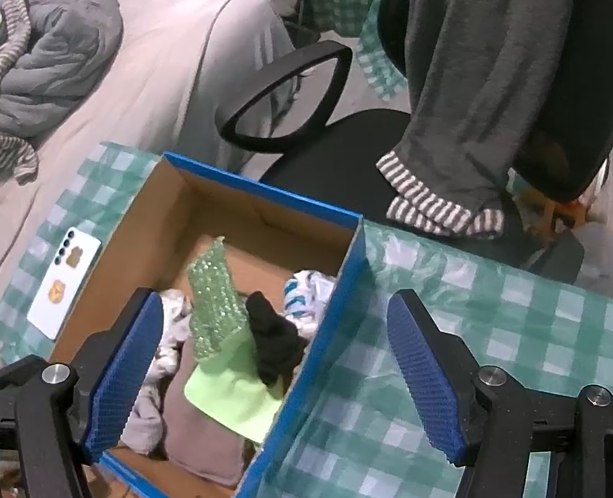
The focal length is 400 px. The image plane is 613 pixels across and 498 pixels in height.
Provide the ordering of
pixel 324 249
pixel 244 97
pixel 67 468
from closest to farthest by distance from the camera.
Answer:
1. pixel 67 468
2. pixel 324 249
3. pixel 244 97

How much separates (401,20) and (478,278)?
1.442 ft

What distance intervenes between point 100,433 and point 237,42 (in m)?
1.163

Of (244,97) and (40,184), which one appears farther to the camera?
(40,184)

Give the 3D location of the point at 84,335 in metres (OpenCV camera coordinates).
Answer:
(-0.229, 0.098, 0.365)

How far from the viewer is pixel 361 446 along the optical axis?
1.182 ft

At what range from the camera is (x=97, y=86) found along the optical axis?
0.985 metres

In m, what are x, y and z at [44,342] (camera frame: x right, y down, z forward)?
(-0.353, 0.142, 0.451)

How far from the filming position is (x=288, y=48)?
1.272 m

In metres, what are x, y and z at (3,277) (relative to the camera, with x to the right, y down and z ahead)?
(-0.774, 0.104, 0.808)

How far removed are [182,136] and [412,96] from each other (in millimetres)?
633

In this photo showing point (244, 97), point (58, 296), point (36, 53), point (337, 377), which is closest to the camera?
point (337, 377)

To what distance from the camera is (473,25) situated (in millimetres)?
466

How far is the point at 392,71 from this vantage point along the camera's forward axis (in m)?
1.369

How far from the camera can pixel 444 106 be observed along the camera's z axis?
2.002ft

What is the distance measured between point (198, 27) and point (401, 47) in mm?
681

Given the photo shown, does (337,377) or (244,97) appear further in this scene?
(244,97)

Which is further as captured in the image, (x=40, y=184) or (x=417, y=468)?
(x=40, y=184)

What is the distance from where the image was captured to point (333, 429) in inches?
14.58

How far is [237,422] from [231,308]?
0.121m

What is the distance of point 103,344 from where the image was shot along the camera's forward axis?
0.091m

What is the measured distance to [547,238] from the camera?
0.782 m

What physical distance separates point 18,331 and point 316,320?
43.6cm
